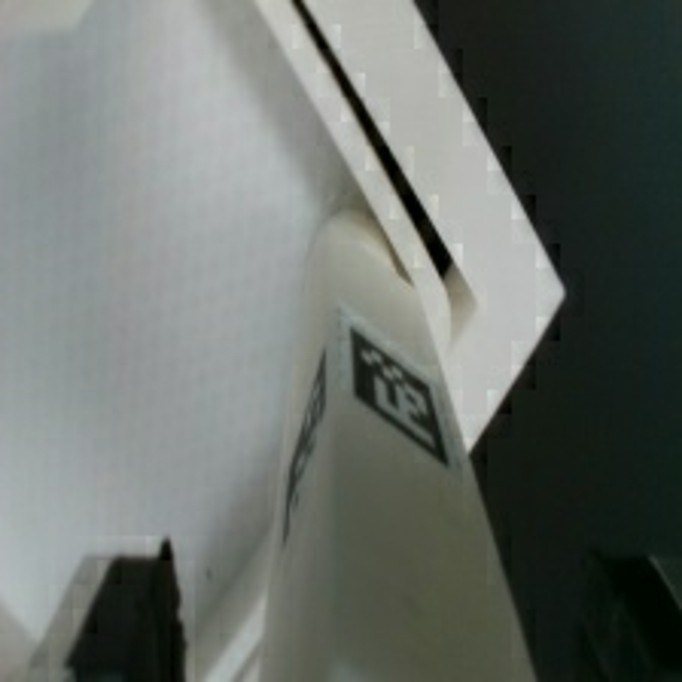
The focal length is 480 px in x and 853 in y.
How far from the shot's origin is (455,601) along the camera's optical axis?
7.2 cm

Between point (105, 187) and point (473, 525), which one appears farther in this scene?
point (105, 187)

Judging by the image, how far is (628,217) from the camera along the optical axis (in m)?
0.183

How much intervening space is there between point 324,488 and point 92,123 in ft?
0.421

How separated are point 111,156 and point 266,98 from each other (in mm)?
54

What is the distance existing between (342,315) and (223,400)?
8.5cm

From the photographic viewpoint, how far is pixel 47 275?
17.1 centimetres

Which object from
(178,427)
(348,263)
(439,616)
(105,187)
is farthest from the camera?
(178,427)

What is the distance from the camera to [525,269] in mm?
155

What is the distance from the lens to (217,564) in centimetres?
20.1

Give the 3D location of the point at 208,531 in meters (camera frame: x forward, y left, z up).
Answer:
(0.197, 0.056, -0.045)

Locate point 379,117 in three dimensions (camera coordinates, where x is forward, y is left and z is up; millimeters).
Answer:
(143, -10, 37)

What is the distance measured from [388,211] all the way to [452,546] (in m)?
0.083

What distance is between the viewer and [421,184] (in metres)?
0.148

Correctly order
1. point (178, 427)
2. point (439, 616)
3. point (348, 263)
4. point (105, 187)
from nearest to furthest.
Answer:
point (439, 616)
point (348, 263)
point (105, 187)
point (178, 427)

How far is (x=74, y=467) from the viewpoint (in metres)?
0.187

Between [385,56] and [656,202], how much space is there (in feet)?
0.379

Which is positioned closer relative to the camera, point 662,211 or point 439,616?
point 439,616

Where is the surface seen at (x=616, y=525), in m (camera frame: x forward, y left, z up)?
(0.211, -0.118, -0.047)

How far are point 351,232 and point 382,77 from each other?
30 mm

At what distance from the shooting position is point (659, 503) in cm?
21.1

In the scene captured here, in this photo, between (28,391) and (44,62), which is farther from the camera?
(28,391)

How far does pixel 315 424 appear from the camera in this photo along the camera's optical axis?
0.097 m
